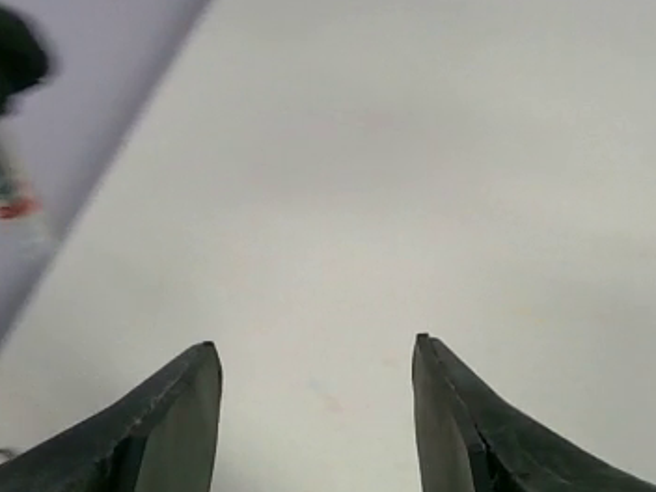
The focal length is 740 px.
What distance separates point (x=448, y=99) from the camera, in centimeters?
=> Roughly 41.7 centimeters
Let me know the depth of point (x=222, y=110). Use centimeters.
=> Roughly 54.3 centimeters
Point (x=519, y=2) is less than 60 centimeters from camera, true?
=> Yes
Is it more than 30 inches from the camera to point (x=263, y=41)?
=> No
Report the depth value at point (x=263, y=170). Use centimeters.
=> Roughly 48.7 centimeters
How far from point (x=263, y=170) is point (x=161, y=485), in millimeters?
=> Roughly 394 millimeters
